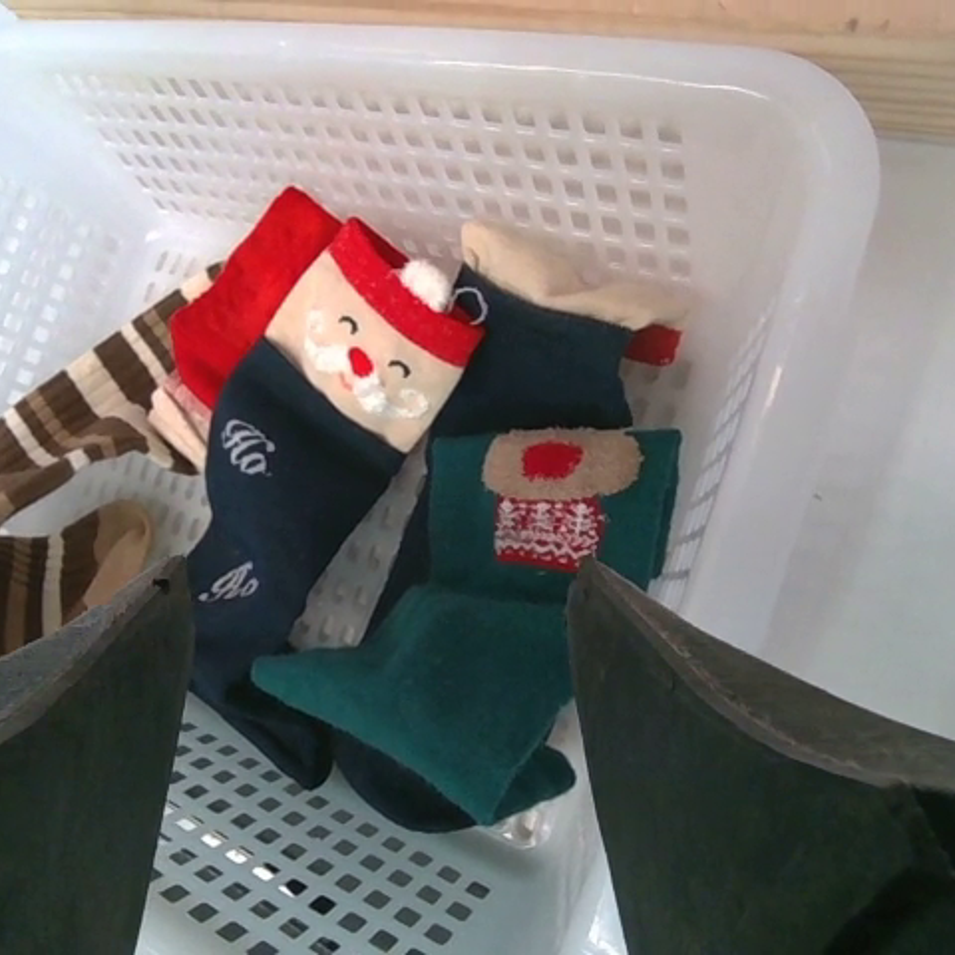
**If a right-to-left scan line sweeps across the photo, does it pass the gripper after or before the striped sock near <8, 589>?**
before

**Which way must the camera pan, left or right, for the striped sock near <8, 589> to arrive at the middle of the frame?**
left

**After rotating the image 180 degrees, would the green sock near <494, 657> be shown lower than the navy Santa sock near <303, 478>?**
no

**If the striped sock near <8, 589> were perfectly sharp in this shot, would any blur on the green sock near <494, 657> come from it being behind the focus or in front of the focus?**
in front of the focus

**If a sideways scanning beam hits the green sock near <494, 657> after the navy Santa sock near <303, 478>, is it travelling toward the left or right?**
right

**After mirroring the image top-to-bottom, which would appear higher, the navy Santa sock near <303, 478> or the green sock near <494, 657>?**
the green sock

